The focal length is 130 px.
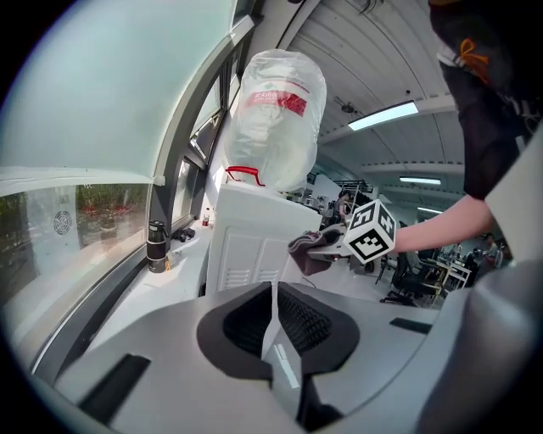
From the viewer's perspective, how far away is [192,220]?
4.465ft

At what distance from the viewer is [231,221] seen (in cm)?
24.9

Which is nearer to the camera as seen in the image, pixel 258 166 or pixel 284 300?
pixel 284 300

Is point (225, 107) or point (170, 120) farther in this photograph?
point (225, 107)

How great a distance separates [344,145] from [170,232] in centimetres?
393.1

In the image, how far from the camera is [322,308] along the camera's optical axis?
64 millimetres

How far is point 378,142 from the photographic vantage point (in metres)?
2.204

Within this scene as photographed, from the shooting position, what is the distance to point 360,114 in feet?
5.577

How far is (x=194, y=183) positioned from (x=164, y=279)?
1.242 m

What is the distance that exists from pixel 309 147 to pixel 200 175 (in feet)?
4.826

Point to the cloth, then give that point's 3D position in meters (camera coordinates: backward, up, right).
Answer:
(304, 255), at (-0.310, -0.093, 0.078)

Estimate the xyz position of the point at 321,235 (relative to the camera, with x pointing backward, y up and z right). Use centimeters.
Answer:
(-27.6, -3.8, 10.8)

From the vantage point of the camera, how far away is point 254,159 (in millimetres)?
296

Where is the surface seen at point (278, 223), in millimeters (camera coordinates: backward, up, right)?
(-291, -11, 13)

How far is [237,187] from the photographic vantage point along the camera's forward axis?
0.258 meters

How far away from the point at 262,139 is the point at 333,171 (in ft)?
16.671

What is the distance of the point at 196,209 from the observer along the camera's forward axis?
144.8 centimetres

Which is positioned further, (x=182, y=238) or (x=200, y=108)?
(x=182, y=238)
